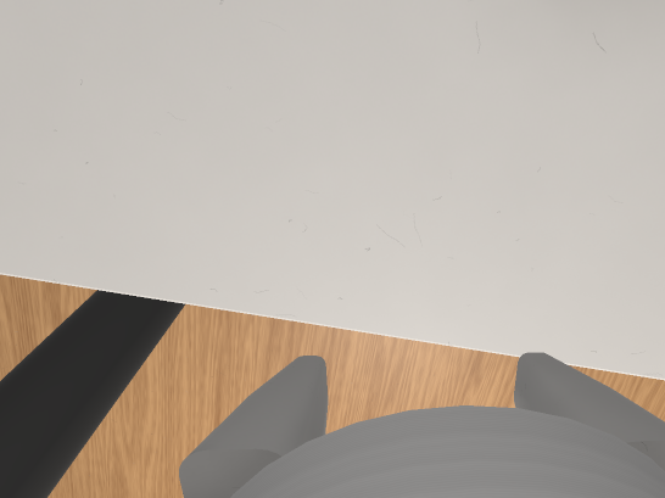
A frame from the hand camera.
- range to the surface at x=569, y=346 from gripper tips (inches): 5
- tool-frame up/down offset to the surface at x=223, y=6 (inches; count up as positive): 3
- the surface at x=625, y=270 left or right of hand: right
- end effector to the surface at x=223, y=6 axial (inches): 4
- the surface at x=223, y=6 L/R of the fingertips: left
